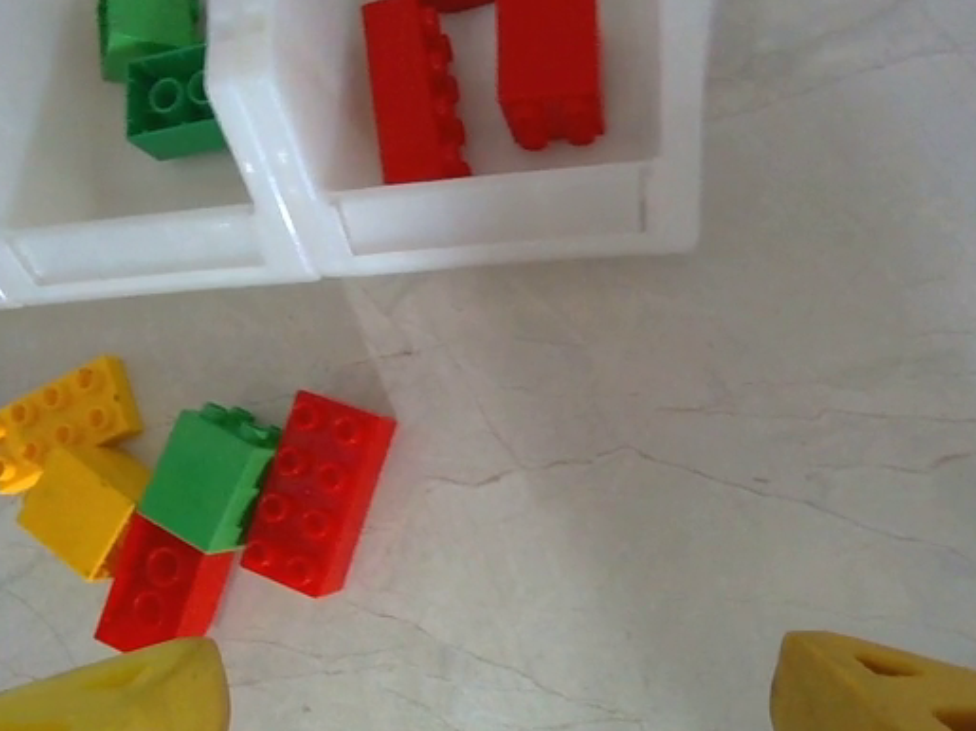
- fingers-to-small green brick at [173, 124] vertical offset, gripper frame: 0.042 metres up.
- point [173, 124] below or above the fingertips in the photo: Above.
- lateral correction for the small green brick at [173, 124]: 0.118 metres left.
